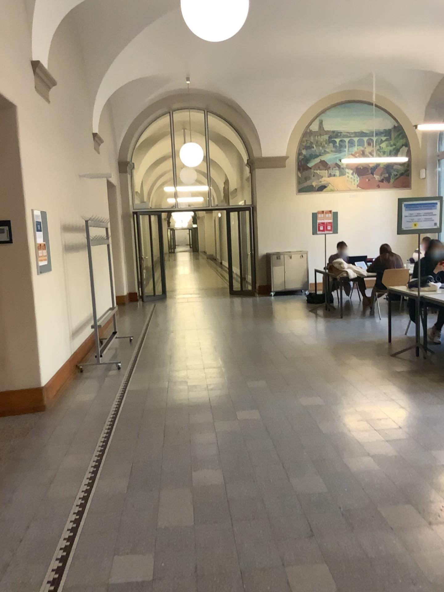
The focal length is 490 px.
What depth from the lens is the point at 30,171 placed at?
4.68 meters

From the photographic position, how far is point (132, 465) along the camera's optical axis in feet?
10.8

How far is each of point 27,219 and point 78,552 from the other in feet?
9.84

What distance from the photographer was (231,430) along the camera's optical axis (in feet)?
12.4

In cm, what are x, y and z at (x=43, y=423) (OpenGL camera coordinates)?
(-147, -111, -409)

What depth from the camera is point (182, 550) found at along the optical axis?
239cm

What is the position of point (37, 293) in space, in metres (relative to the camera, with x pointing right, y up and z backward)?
(-1.71, -0.04, -4.58)

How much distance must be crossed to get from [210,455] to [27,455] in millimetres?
1309

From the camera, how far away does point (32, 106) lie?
485 centimetres

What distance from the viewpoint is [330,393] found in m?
4.50

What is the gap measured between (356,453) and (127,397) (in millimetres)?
2210

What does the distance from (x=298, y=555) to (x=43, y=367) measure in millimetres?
3234

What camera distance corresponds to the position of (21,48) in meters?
4.32

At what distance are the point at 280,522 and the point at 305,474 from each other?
0.53 metres

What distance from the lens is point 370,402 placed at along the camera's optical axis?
4.22 meters

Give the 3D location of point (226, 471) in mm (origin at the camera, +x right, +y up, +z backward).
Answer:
(36, -1161, -3143)

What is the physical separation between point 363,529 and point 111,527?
1.31 m

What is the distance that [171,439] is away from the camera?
12.0ft
